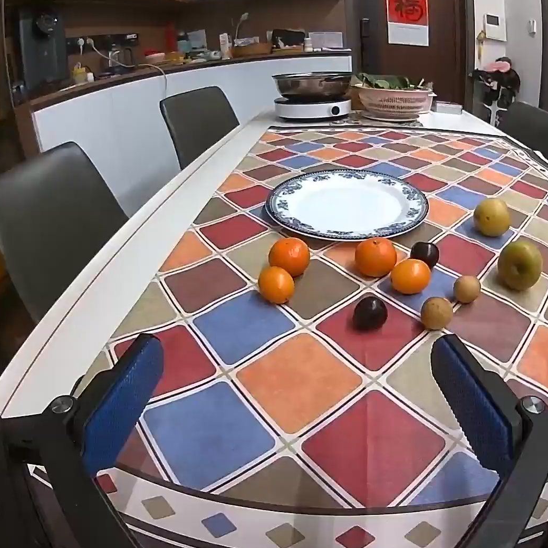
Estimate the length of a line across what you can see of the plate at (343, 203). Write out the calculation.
Physical size ~ 21.5 cm
Edges: (269, 196), (426, 213)
Size in pixels = sqrt((426 - 269)**2 + (213 - 196)**2) = 158 px
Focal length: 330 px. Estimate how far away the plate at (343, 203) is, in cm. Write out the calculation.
Depth = focal length * physical size / size in pixels = 330 * 21.5 / 158 = 44.9 cm
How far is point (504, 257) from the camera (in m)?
0.270
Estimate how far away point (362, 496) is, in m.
0.142
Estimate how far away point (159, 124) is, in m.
1.302
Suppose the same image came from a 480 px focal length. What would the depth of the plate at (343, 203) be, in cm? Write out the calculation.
Depth = focal length * physical size / size in pixels = 480 * 21.5 / 158 = 65.3 cm
